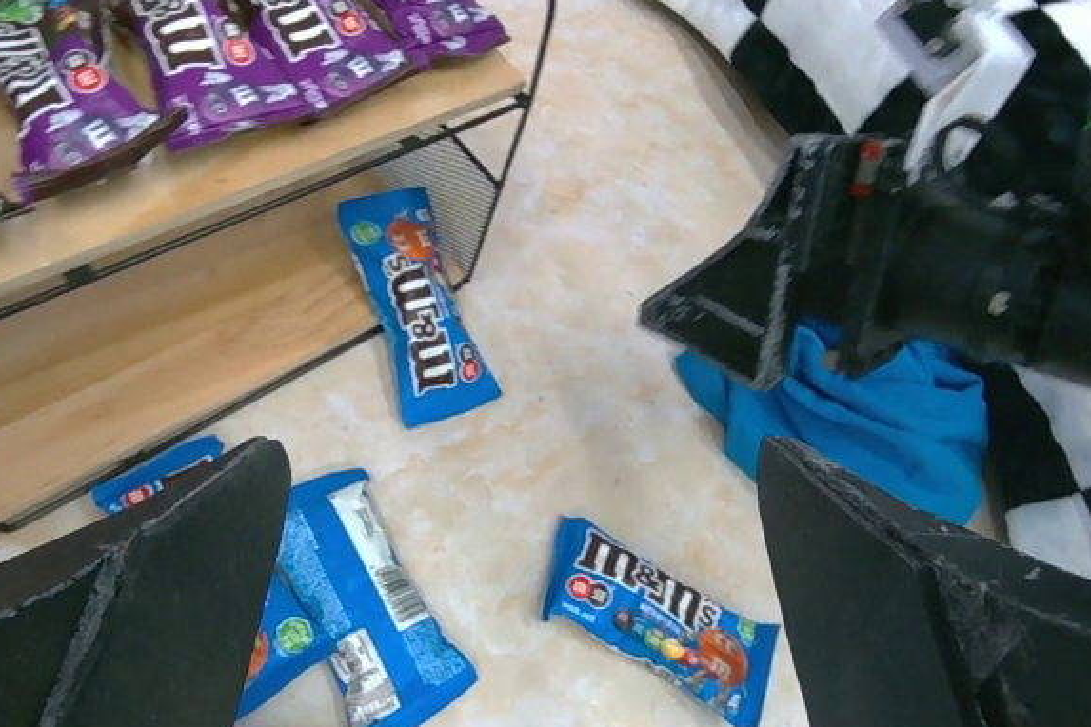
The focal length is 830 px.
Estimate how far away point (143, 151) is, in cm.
28.7
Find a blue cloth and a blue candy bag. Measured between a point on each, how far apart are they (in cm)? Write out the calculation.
Blue cloth: pixel (892, 421), depth ≈ 49.9 cm
Blue candy bag: pixel (634, 606), depth ≈ 42.9 cm
Difference across the image ≈ 18.9 cm
Depth difference = 49.9 - 42.9 = 7.0 cm
Distance = √(difference across the image² + depth difference²) = √(18.9² + 7.0²) = 20.2 cm
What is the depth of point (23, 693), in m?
0.07
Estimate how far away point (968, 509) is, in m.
0.49
